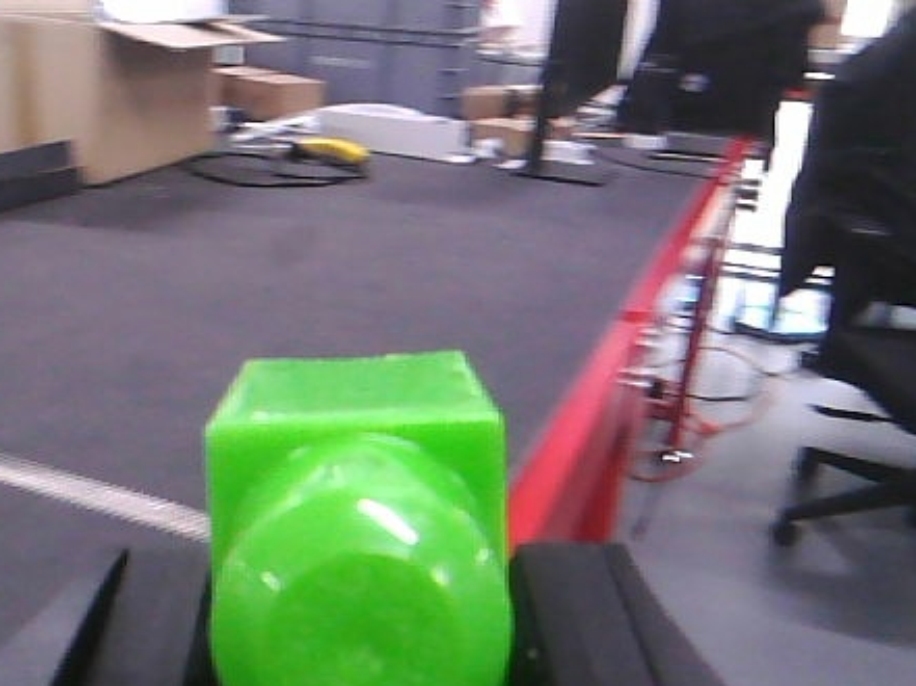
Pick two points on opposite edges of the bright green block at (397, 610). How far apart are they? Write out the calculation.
Real size: about 2.8 cm
Edge pixels: (213, 616), (510, 607)
Apparent size = sqrt((510 - 213)^2 + (616 - 607)^2) = 297 px
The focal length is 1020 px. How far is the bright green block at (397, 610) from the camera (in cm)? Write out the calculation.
Depth = focal length * real size / apparent size = 1020 * 2.8 / 297 = 9.6 cm
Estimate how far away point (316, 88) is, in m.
2.217
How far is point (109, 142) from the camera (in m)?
1.549
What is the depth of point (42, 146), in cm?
146.3
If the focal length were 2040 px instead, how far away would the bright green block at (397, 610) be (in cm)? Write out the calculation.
Depth = focal length * real size / apparent size = 2040 * 2.8 / 297 = 19.2 cm
